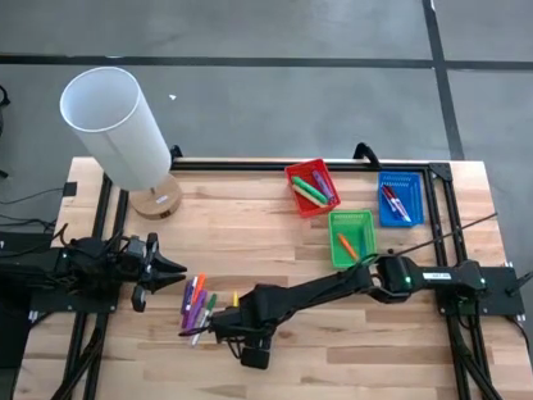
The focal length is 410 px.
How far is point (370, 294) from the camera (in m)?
0.752
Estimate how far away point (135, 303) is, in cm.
81.3
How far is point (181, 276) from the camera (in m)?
0.883
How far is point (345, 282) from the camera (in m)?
0.731
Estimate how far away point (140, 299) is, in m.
0.809
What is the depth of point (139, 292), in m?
0.816
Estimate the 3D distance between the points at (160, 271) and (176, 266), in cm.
4.5
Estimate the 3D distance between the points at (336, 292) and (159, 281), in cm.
38.7
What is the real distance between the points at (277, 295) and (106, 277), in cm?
37.2
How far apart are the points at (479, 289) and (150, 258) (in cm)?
72.5
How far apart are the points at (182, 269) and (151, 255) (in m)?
0.076
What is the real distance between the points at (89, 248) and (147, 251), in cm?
13.8
